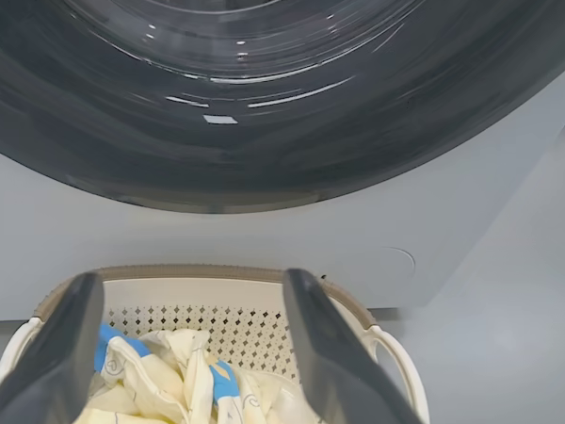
[INFO] the spot at pixel (231,201) observed depth (cm): 32
[INFO] closer to camera (the spot at pixel (206,8) vs the spot at pixel (24,284)): spot at pixel (206,8)
[INFO] farther item, the spot at pixel (88,231) vs the spot at pixel (376,2): spot at pixel (88,231)
